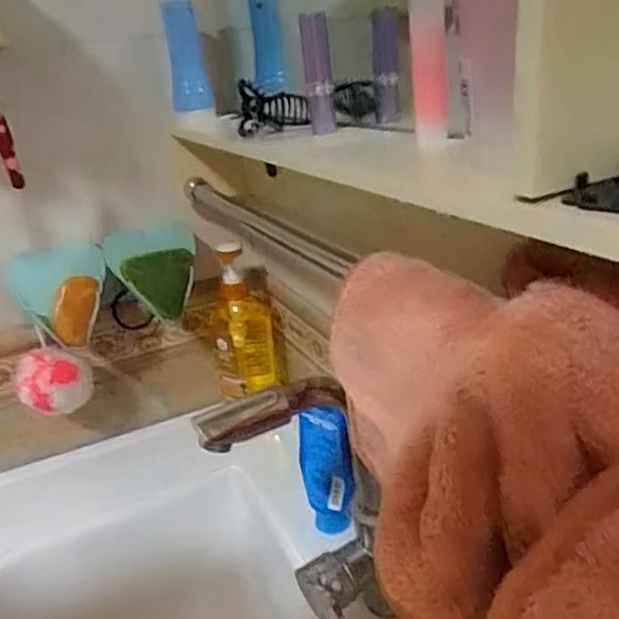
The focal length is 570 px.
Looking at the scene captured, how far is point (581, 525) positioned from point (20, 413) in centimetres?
71.6

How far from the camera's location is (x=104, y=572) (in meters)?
0.66

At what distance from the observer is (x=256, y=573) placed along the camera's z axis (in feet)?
2.19

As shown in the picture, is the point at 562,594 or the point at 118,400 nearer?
the point at 562,594

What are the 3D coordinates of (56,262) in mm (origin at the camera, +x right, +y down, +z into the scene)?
(-293, -54, 666)

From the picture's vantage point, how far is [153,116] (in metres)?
0.71

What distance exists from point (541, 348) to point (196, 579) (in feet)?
1.93

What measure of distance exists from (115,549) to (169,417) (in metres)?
0.20

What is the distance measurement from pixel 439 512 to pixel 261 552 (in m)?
0.50

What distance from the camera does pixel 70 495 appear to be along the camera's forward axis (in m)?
0.72

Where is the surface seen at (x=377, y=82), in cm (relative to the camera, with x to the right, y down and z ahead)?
(5.5, -18.3, 46.4)

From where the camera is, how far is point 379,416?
330 mm

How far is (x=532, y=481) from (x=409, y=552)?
2.55 inches

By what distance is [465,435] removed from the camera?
0.22 m

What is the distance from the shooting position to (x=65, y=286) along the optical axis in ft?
2.17

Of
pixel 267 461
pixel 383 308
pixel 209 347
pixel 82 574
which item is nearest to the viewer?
pixel 383 308

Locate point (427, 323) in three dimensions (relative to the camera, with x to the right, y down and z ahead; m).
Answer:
(0.058, 0.007, 0.282)

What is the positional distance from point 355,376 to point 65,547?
0.50 m

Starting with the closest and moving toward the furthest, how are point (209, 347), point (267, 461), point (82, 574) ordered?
point (82, 574), point (267, 461), point (209, 347)

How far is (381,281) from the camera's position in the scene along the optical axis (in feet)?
1.06

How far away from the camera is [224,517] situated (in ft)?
2.28

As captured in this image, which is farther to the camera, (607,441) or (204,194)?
(204,194)

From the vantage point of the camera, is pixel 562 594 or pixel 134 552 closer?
pixel 562 594
